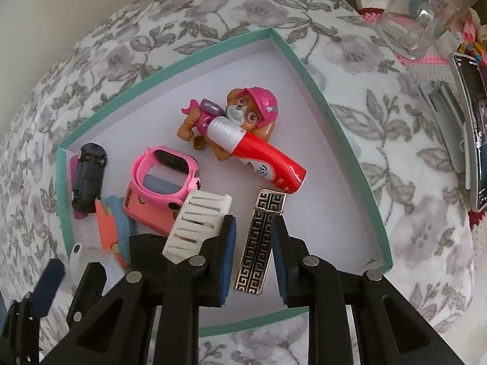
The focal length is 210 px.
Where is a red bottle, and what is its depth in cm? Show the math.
Location: (264, 159)
Edge pixels: (211, 122), (301, 184)
Apparent size = √((301 − 211)² + (184 − 122)²) = 109 px
True size ≈ 7.6 cm
Depth = focal length × true size / apparent size = 210 × 7.6 / 109 = 14.6 cm
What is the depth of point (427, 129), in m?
0.158
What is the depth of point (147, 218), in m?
0.153
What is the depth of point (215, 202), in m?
0.132
